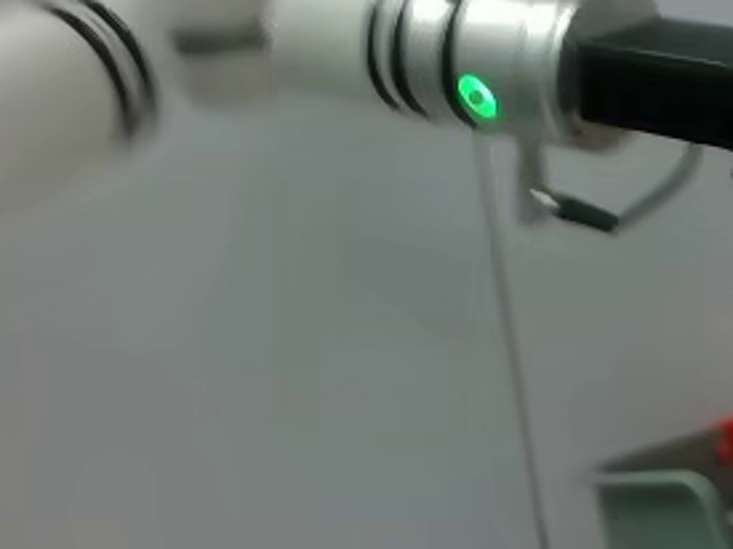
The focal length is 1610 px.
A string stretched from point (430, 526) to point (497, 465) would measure 4.1 cm.
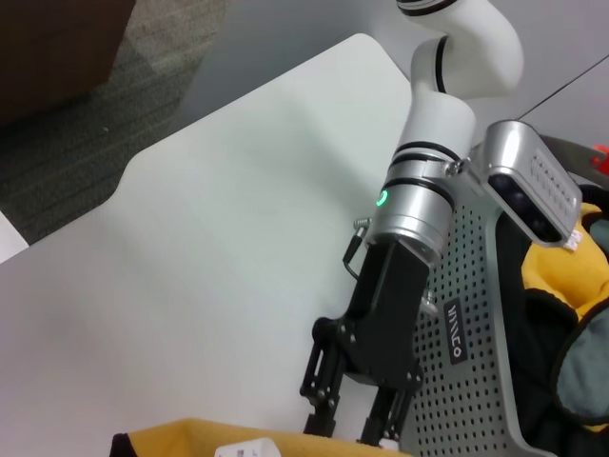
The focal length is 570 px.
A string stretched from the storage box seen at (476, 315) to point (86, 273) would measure 32.9 cm.
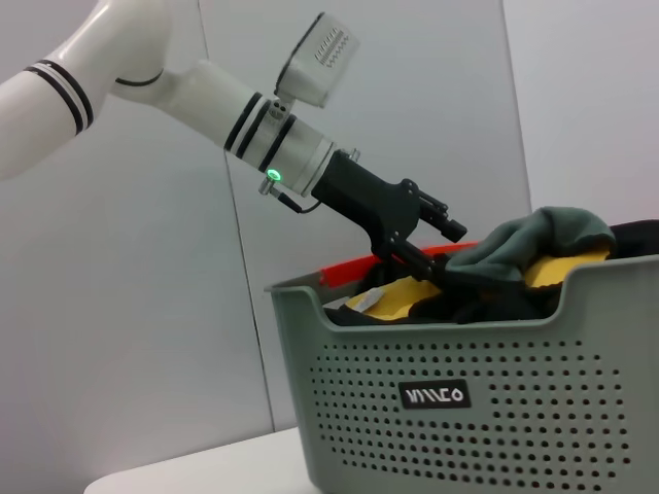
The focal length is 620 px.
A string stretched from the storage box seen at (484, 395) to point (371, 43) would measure 47.3 cm.
